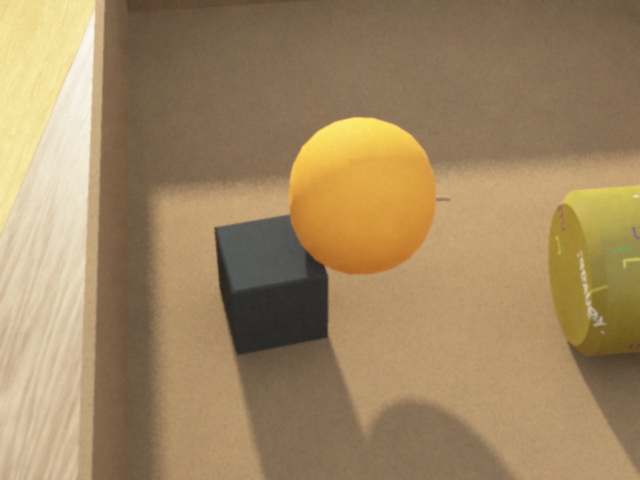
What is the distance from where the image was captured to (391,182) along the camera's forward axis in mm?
573

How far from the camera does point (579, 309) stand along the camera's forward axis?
1.998 feet

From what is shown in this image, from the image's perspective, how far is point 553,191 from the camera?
0.734m

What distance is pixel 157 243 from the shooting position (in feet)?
2.299

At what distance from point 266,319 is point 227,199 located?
0.419 ft

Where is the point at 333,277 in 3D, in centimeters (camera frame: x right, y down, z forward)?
(0.8, 2.2, 68.1)

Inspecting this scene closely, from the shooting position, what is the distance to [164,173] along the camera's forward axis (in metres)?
0.746

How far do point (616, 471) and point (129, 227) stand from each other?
31.6 cm

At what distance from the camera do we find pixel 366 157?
57.5cm

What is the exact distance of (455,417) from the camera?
2.002 ft

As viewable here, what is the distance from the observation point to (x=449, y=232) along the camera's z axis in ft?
2.323

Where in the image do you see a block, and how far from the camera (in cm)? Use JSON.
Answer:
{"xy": [270, 285], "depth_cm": 60.7}

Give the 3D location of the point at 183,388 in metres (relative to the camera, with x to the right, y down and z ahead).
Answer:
(-0.073, 0.079, 0.623)

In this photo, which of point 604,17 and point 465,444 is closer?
point 465,444

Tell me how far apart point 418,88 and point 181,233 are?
0.683ft

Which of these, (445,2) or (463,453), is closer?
(463,453)

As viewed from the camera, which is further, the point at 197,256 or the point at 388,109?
the point at 388,109

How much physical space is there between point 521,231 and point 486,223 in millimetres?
22
